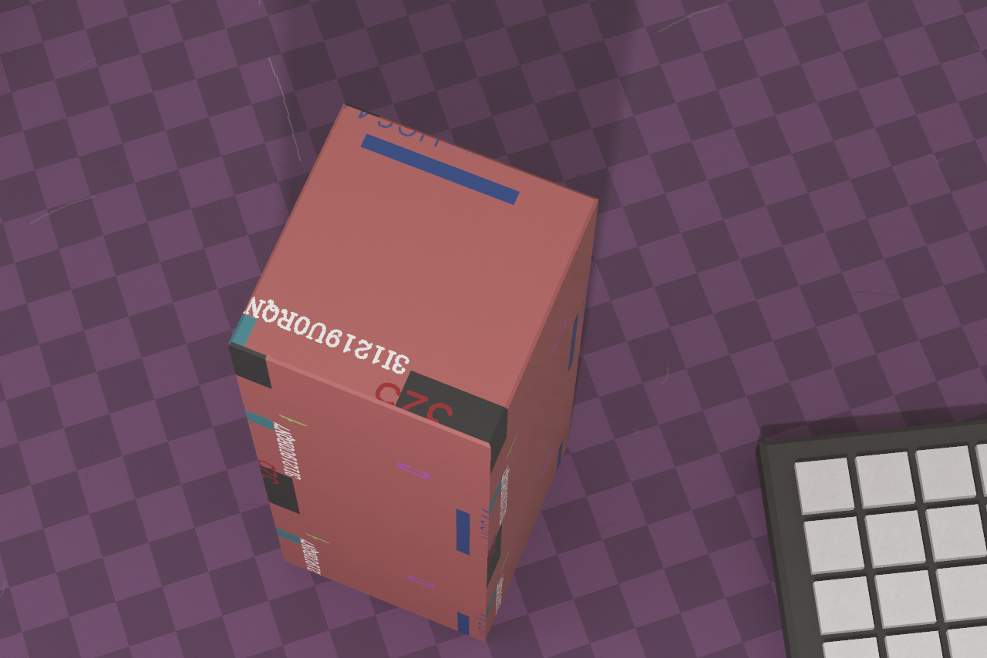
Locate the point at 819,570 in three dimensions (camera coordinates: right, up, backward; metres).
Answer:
(0.099, -0.074, -0.753)

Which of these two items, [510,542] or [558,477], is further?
[558,477]

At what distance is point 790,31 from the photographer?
83.7 centimetres

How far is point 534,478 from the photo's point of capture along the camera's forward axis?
716 millimetres

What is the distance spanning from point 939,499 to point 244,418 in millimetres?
219

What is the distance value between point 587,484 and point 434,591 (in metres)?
0.08

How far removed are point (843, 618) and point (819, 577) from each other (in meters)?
0.01

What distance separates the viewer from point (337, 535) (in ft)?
2.34

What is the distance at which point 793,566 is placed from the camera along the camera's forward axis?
0.76 metres

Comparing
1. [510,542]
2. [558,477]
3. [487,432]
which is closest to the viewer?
[487,432]

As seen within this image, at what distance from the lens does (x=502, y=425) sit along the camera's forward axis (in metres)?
0.58

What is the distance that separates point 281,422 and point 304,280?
0.171 feet

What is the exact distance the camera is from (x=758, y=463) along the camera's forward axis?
77.8 centimetres

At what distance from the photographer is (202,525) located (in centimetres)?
77.4

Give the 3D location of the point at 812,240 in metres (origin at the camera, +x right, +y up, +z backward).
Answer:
(0.104, 0.029, -0.810)

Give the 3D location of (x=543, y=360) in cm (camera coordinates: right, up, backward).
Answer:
(1.2, -0.8, -61.6)

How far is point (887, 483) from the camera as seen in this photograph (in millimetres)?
763

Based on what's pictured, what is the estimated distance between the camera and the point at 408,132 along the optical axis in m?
0.60

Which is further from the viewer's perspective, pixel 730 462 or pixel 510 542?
pixel 730 462

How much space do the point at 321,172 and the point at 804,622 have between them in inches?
9.40

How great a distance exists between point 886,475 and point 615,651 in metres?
0.10

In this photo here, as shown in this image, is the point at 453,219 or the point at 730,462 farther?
the point at 730,462

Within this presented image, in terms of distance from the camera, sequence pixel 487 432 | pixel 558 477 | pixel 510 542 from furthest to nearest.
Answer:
1. pixel 558 477
2. pixel 510 542
3. pixel 487 432
